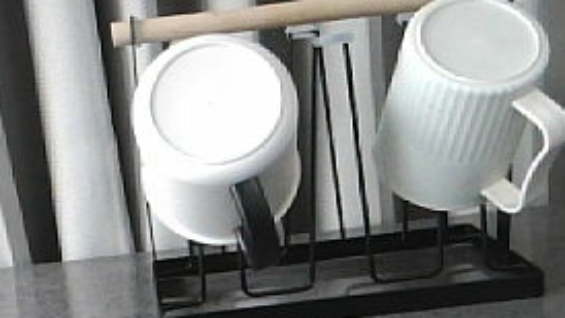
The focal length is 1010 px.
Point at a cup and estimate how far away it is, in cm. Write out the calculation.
Position in the image: (464, 100)
Edge pixels: (454, 208), (506, 2)
Size in the image = sqrt((506 - 454)**2 + (208 - 2)**2) = 212 px
True size ~ 11.7 cm
Depth = focal length * true size / size in the image = 1010 * 11.7 / 212 = 55.7 cm
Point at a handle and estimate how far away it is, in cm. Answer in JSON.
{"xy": [537, 106], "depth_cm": 53.1}
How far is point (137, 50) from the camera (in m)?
0.648
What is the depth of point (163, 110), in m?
0.529
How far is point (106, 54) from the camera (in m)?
0.752
